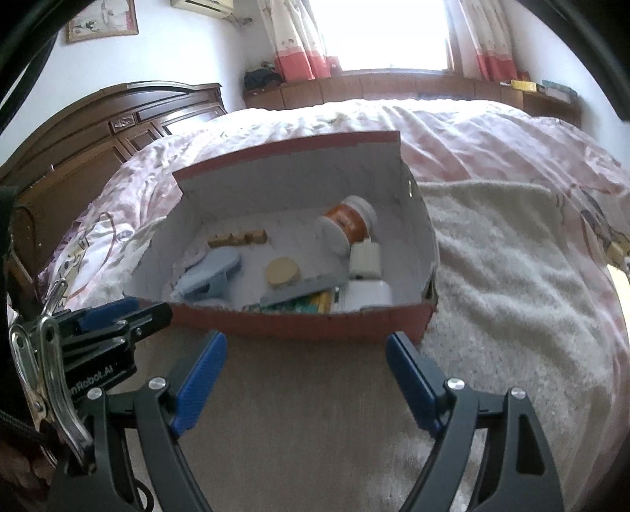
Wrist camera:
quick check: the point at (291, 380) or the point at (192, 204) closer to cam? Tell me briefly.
The point at (291, 380), it seems.

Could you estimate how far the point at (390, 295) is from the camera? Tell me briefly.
The depth is 16.5cm.

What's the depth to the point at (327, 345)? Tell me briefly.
Estimated at 17.1cm.

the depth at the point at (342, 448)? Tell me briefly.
The depth is 12.2cm.

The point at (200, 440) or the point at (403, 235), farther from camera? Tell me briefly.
The point at (403, 235), I'd say.

